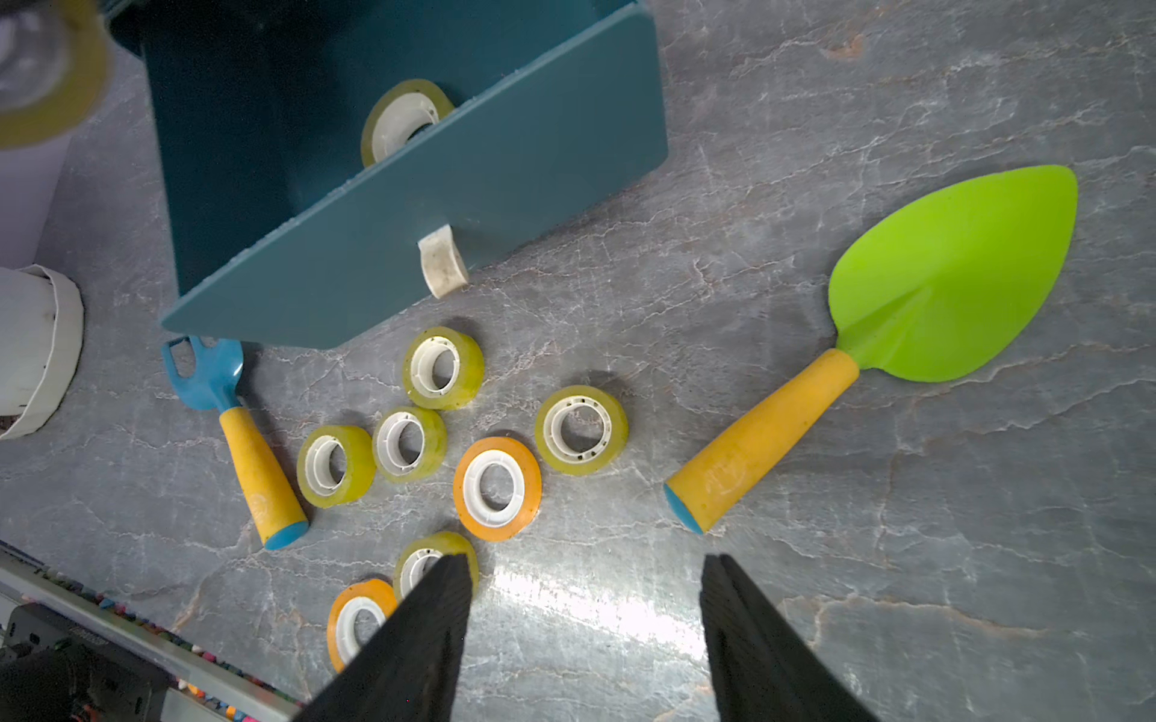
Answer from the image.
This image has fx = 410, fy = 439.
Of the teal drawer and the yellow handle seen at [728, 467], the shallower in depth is the teal drawer.
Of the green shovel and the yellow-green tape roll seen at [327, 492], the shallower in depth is the green shovel.
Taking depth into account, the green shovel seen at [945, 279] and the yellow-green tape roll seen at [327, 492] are 0.36 m apart.
